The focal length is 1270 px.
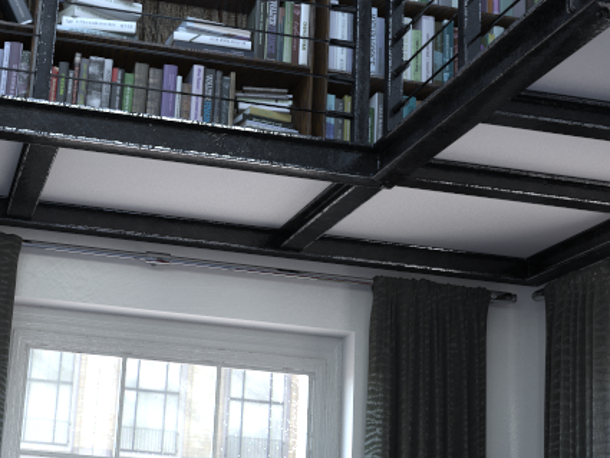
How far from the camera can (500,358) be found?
14.4 ft

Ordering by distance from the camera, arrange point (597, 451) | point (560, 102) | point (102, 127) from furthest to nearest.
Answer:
point (597, 451) > point (102, 127) > point (560, 102)

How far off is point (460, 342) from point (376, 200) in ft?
2.26

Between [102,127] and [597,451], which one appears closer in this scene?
[102,127]

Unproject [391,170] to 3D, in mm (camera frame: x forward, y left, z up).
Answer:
(3286, -218, 151)

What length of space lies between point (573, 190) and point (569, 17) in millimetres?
1230

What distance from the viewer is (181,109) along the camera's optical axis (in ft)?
13.1

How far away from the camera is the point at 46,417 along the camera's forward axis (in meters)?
4.03

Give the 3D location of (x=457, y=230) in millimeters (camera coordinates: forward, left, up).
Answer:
(4117, -481, -3)

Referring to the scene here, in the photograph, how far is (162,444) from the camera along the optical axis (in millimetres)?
4127

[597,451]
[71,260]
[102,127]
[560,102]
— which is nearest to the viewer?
[560,102]

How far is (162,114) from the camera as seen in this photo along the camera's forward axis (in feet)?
13.0

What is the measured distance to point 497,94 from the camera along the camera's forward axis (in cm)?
275

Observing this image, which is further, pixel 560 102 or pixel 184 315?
pixel 184 315

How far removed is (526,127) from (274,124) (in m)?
1.27

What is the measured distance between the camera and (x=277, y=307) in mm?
4202

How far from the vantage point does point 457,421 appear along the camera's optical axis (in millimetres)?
4189

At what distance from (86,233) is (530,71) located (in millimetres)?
1857

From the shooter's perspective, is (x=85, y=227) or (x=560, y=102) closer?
(x=560, y=102)

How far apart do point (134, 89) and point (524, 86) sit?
5.27 feet

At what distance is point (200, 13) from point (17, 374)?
1.37 metres

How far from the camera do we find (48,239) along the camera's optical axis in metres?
4.03

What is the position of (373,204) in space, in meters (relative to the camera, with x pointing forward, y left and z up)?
(3.87, -0.21, 0.07)
